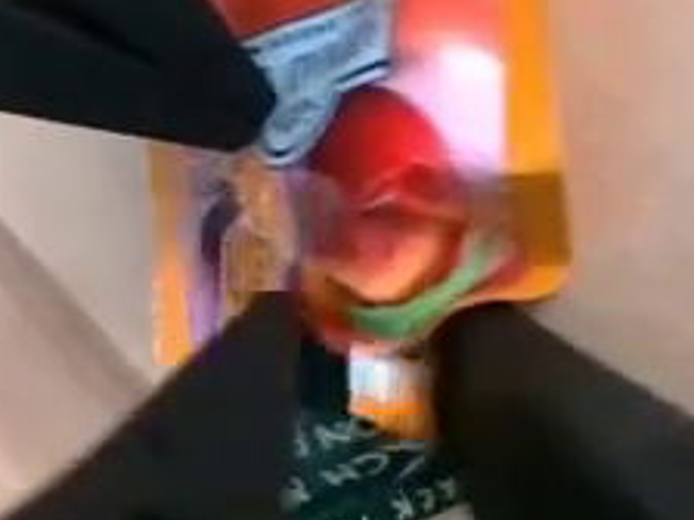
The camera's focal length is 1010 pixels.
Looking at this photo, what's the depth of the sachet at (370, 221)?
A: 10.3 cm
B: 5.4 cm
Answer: A
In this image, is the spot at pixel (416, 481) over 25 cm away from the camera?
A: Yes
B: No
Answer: B
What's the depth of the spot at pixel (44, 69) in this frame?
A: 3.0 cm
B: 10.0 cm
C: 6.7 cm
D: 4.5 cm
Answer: B
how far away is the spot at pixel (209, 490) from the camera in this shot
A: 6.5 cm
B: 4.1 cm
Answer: A
